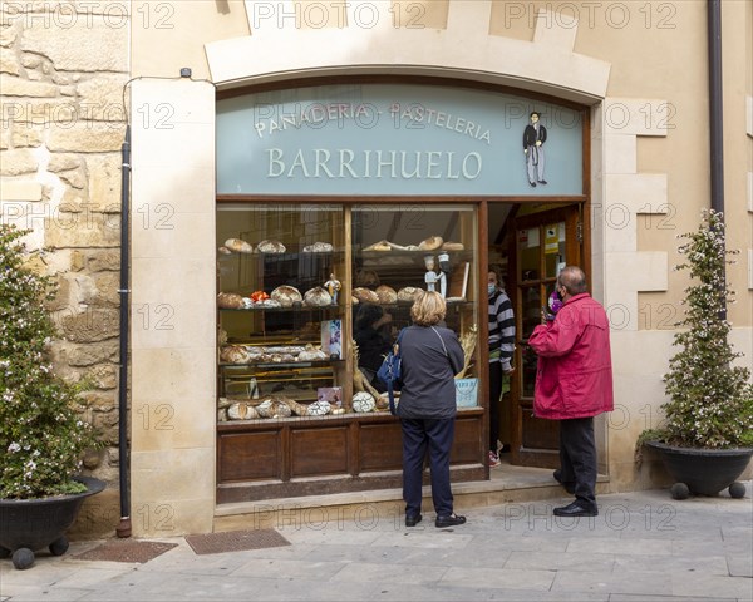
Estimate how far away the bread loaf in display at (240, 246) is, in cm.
769.5
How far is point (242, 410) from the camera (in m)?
7.66
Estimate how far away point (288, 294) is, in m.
7.86
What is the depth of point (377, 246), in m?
8.09
